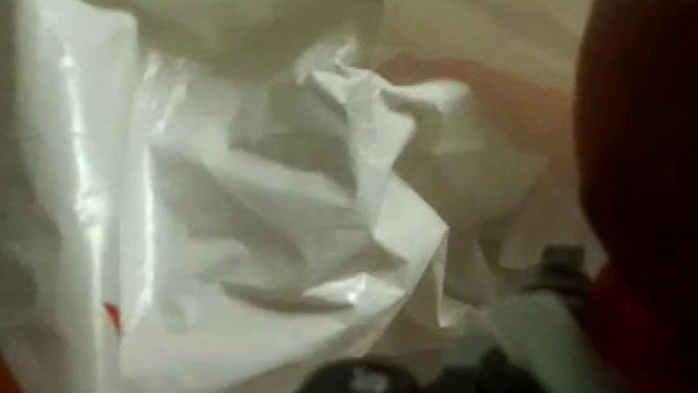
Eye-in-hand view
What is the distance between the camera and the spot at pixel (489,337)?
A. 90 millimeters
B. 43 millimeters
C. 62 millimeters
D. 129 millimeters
D

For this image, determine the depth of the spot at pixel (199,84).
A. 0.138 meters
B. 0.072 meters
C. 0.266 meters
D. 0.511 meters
C

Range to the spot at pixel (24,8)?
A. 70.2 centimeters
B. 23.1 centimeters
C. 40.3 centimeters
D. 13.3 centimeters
B

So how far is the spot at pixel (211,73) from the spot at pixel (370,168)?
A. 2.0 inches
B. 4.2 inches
A

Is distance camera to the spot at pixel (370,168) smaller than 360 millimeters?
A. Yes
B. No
A

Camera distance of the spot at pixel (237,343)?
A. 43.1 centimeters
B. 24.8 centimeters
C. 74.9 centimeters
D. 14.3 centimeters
B

